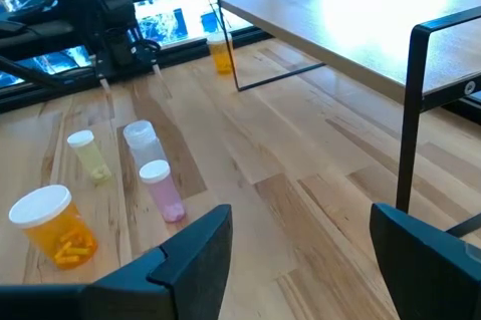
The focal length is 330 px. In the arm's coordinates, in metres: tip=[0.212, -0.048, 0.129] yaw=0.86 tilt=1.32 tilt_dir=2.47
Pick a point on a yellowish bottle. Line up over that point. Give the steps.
Yellowish bottle: at (82, 144)
Spot straight below the gripper: below the picture
Offset right in the picture ≈ -0.241 m
Offset up in the picture ≈ 0.226 m
Picture right, in the arm's axes = (cos(yaw), sin(yaw)) = (cos(0.86), sin(0.86)) = (0.652, 0.758)
Picture up, in the arm's axes = (-sin(yaw), cos(yaw)) = (-0.758, 0.652)
Move = offset right · picture right + offset up · picture up = -0.241 · (0.652, 0.758) + 0.226 · (-0.758, 0.652) = (-0.328, -0.035) m
Target = tip + move = (0.212, -0.048) + (-0.328, -0.035) = (-0.116, -0.083) m
Length of the move = √((-0.328)² + (-0.035)²) = 0.330 m
Lined up before moving (within 0.02 m)? 0.330 ≥ 0.02, so no
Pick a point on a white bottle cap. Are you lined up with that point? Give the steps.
White bottle cap: at (44, 202)
Spot straight below the gripper: below the picture
Offset right in the picture ≈ -0.217 m
Offset up in the picture ≈ 0.122 m
Picture right, in the arm's axes = (cos(yaw), sin(yaw)) = (cos(0.86), sin(0.86)) = (0.652, 0.758)
Picture up, in the arm's axes = (-sin(yaw), cos(yaw)) = (-0.758, 0.652)
Move = offset right · picture right + offset up · picture up = -0.217 · (0.652, 0.758) + 0.122 · (-0.758, 0.652) = (-0.234, -0.085) m
Target = tip + move = (0.212, -0.048) + (-0.234, -0.085) = (-0.022, -0.133) m
Length of the move = √((-0.234)² + (-0.085)²) = 0.249 m
Lined up (within 0.02 m)? 0.249 ≥ 0.02, so no
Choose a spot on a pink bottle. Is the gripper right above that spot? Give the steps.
Pink bottle: at (156, 171)
Spot straight below the gripper: below the picture
Offset right in the picture ≈ -0.132 m
Offset up in the picture ≈ 0.156 m
Picture right, in the arm's axes = (cos(yaw), sin(yaw)) = (cos(0.86), sin(0.86)) = (0.652, 0.758)
Picture up, in the arm's axes = (-sin(yaw), cos(yaw)) = (-0.758, 0.652)
Move = offset right · picture right + offset up · picture up = -0.132 · (0.652, 0.758) + 0.156 · (-0.758, 0.652) = (-0.204, 0.002) m
Target = tip + move = (0.212, -0.048) + (-0.204, 0.002) = (0.008, -0.046) m
Length of the move = √((-0.204)² + 0.002²) = 0.204 m
Lined up (within 0.02 m)? 0.204 ≥ 0.02, so no
